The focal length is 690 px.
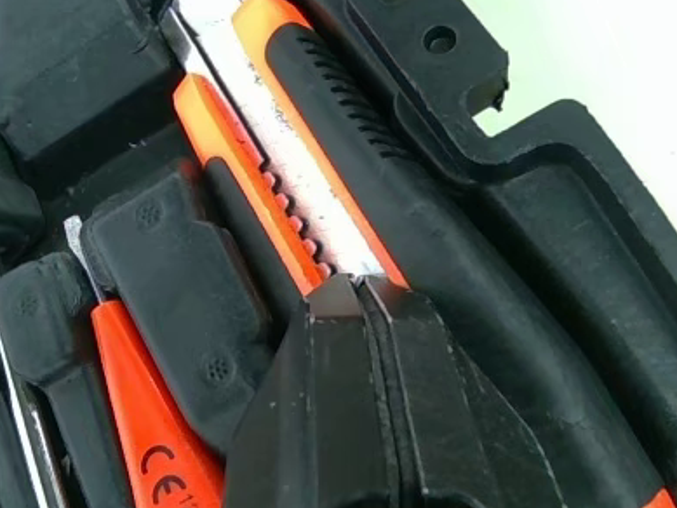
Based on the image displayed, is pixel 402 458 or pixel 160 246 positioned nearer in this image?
pixel 402 458

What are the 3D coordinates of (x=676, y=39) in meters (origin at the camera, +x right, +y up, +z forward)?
(0.059, 0.037, 0.123)

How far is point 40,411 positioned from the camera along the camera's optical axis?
0.11 metres

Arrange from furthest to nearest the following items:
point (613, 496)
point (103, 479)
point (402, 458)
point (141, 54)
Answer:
point (141, 54)
point (103, 479)
point (613, 496)
point (402, 458)

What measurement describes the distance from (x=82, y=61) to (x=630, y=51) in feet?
0.33

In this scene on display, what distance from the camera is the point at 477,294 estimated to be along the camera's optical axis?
0.10 m

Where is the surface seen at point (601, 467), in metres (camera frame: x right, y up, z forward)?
(0.033, -0.027, 0.088)

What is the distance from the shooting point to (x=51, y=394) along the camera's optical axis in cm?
11.2

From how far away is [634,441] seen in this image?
91 millimetres

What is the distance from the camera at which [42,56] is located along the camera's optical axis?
13.0 cm

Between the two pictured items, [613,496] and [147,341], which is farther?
[147,341]

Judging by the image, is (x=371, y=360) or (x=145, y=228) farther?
(x=145, y=228)

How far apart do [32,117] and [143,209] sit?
1.36 inches

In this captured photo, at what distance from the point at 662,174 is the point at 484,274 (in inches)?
1.64

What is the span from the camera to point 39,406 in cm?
11.3

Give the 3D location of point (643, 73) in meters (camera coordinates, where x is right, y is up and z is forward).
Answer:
(0.053, 0.031, 0.122)

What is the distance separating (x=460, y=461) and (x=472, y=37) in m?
0.07

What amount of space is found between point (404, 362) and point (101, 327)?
6.1 centimetres

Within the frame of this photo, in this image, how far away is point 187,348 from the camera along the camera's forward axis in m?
0.11

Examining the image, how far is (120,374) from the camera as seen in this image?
11.0cm

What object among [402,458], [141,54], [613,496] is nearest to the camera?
[402,458]

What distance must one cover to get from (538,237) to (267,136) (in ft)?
0.16

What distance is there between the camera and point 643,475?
0.291 feet
